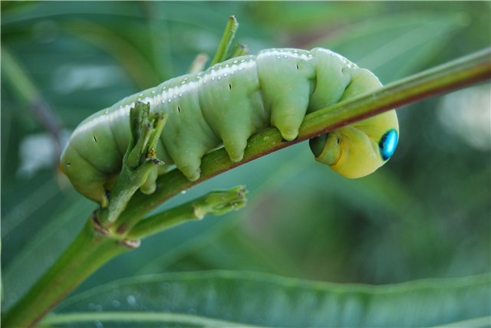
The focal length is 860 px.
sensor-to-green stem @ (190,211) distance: 16.7 cm
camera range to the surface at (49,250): 24.4 cm
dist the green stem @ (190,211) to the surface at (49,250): 9.0 cm
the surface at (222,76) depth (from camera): 17.9 cm
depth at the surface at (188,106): 18.1 cm
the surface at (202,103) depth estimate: 18.1 cm
